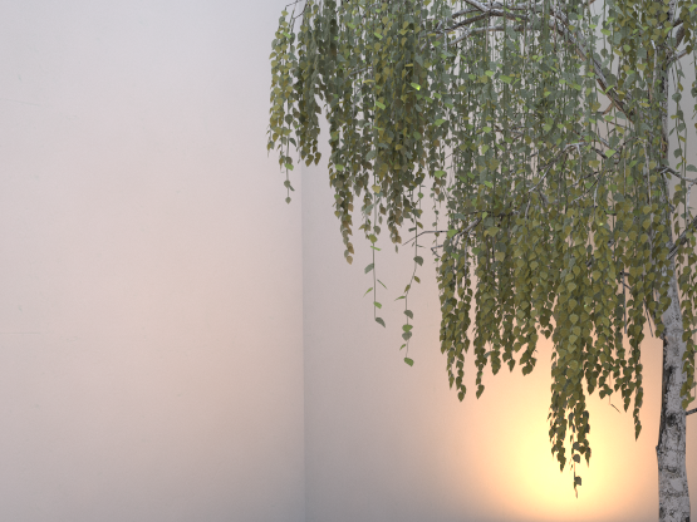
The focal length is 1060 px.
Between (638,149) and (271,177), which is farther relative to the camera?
(271,177)

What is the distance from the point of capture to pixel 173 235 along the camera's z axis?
16.2 feet

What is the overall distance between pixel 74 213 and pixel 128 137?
16.2 inches

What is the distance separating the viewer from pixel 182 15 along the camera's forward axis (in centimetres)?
509

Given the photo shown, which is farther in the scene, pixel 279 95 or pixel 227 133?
pixel 227 133

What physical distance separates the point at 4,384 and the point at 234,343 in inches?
39.6

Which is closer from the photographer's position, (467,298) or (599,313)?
(599,313)

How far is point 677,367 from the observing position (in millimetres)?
3217

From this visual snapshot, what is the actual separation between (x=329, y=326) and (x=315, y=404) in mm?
380

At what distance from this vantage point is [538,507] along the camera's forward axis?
4234mm

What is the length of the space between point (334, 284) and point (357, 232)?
28cm

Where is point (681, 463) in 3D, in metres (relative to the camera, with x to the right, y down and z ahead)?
(1.03, 0.64, 3.18)

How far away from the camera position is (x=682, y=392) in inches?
89.5

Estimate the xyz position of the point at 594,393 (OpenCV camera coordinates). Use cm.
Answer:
(95, 52, 407)

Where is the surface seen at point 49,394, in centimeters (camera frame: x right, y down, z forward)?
(-110, 52, 450)

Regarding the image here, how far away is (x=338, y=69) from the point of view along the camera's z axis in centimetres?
296

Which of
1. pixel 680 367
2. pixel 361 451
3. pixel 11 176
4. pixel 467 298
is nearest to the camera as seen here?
pixel 467 298

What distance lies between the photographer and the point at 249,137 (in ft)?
17.2

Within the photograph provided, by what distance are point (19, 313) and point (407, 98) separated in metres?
2.25

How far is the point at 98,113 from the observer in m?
4.77

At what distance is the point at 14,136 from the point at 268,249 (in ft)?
3.92

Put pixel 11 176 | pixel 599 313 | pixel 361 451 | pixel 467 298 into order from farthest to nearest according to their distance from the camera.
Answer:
pixel 361 451, pixel 11 176, pixel 467 298, pixel 599 313

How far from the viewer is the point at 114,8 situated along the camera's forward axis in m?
4.87
